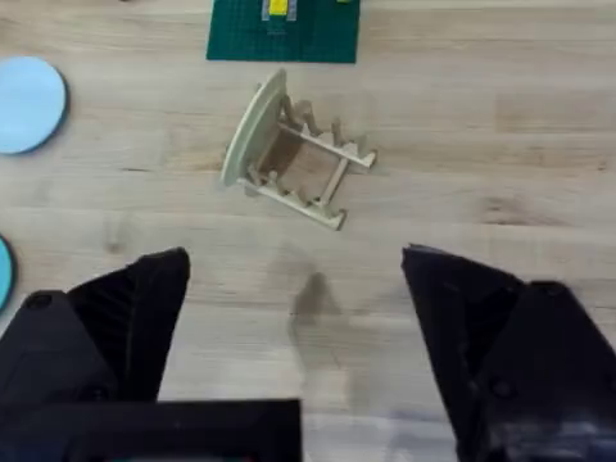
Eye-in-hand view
From where this photo was taken, how far away is pixel column 45, row 271?
Options: 1831 millimeters | 933 millimeters | 476 millimeters
-> 476 millimeters
How far is pixel column 294, row 384 from me, looking through this camera?
Options: 233 millimeters | 433 millimeters
-> 433 millimeters
Tell me the distance between the camera and pixel column 69, row 40.
Options: 522 millimeters | 894 millimeters
-> 522 millimeters
